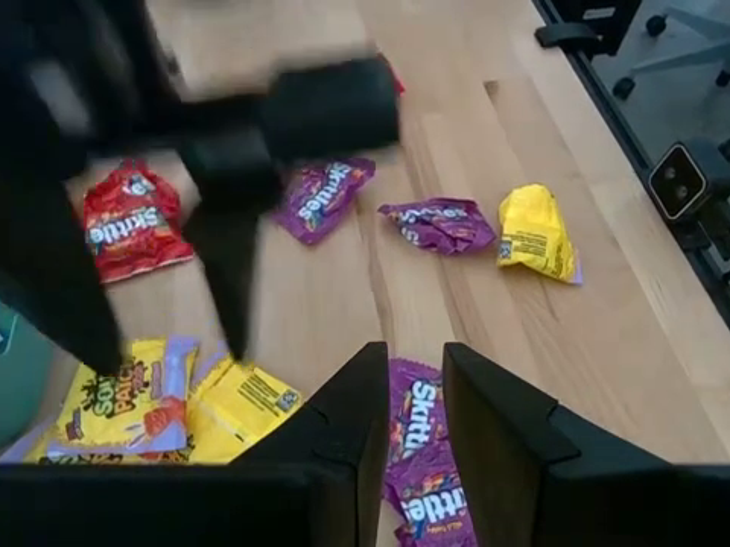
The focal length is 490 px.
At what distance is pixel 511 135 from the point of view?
1.398ft

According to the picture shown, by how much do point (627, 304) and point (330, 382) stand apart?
1.043 ft

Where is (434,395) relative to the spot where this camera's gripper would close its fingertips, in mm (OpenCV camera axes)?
(29, 54, 187)

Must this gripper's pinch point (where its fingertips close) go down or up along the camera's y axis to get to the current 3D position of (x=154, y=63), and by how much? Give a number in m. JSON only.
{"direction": "up", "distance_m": 0.076}

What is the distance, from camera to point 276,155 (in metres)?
0.123

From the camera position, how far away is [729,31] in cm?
165.8

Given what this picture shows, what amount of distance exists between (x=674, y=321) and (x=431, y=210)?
0.611 feet

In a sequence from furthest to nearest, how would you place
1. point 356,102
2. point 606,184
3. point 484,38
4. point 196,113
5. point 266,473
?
point 484,38 > point 606,184 > point 196,113 > point 356,102 > point 266,473

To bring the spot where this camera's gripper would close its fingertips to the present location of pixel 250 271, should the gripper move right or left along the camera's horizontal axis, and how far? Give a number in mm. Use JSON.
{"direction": "left", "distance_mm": 49}

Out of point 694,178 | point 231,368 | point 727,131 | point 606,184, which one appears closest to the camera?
point 231,368

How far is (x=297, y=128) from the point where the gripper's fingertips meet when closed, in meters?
0.062

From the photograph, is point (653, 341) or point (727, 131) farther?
point (727, 131)

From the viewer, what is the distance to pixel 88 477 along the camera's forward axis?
0.112ft

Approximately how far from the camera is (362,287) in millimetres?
352

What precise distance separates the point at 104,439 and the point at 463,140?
347 millimetres

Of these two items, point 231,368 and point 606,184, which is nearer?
point 231,368

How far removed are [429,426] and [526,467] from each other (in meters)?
0.236

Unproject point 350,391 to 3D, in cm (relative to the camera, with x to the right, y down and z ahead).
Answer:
(-0.2, 1.9, 7.8)

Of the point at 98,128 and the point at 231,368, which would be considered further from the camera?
the point at 231,368

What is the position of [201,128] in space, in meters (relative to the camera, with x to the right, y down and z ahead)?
(-0.045, -0.040, 0.138)

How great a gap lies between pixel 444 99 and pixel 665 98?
160.8 cm

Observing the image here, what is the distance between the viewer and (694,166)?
0.339 metres

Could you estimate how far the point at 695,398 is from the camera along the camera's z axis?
30.2cm

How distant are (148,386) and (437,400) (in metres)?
0.178

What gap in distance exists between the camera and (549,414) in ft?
0.229

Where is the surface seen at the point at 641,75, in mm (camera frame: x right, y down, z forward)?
(989, -710, 1728)

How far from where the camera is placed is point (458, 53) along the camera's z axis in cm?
48.7
